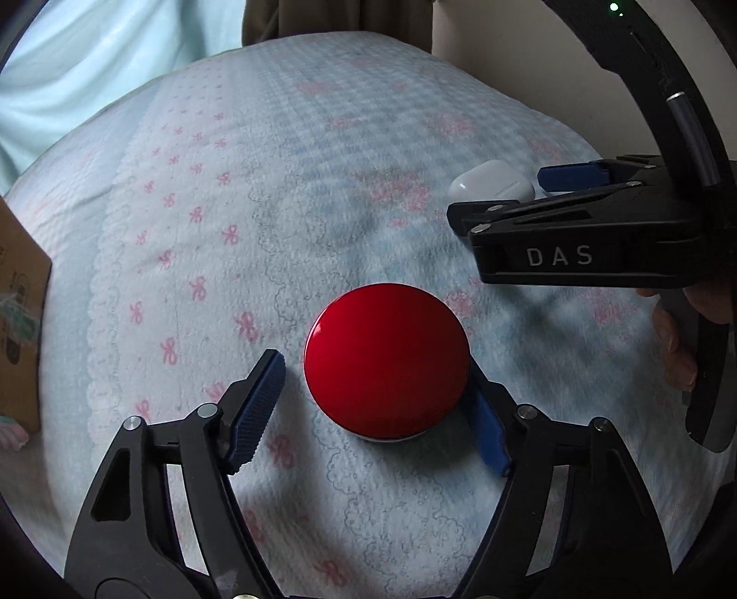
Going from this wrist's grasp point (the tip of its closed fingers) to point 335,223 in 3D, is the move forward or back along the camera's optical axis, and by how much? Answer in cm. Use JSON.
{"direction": "forward", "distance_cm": 2.1}

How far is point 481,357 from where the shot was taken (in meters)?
0.111

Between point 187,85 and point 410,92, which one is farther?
point 187,85

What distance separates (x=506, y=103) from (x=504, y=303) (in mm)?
285

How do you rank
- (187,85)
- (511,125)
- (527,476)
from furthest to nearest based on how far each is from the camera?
(187,85) → (511,125) → (527,476)

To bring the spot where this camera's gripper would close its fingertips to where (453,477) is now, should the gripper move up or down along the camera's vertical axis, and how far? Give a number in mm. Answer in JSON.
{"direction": "down", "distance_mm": 37}

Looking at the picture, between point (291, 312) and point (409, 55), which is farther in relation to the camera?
point (409, 55)

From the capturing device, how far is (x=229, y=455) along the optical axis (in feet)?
0.196

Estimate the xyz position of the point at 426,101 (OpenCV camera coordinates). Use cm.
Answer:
(5.7, -18.0, 23.7)

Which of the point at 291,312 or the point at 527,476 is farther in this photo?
the point at 291,312

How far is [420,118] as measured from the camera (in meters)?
0.216

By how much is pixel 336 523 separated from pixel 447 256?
0.131m

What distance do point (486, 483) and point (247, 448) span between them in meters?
0.086

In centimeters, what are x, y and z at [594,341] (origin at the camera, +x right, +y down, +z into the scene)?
(11.6, 3.0, 11.0)

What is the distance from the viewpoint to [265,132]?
20.1 centimetres

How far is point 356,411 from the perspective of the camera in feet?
0.246

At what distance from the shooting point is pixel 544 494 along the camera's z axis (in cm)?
4.1

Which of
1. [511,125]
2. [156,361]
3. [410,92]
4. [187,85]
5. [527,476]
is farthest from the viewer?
[187,85]

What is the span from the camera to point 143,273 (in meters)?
0.131

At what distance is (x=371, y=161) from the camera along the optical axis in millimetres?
180

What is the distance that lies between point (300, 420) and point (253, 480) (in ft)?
0.109

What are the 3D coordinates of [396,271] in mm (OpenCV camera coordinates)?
(13, -5, 136)

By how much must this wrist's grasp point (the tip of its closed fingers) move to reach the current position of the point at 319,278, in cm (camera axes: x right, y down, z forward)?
(-2.3, -3.7, 0.3)

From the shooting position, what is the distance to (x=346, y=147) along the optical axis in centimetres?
18.8

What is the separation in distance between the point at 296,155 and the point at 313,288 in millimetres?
111

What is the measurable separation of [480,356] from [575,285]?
53 mm

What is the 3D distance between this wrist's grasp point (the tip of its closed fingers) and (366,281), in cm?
3.5
